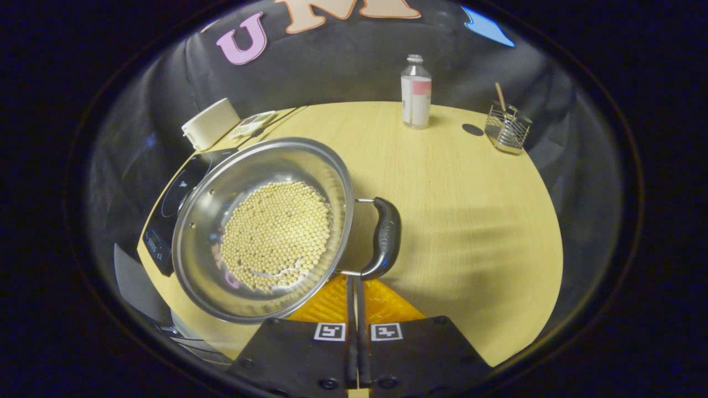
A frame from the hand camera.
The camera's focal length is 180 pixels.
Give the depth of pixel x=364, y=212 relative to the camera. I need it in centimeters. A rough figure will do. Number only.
24

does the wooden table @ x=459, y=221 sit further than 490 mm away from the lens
No.

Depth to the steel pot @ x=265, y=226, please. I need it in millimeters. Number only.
233

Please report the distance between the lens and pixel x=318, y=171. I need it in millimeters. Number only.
229

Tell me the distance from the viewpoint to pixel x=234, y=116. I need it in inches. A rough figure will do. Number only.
21

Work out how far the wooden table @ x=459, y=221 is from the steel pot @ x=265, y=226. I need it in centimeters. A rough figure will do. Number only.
27

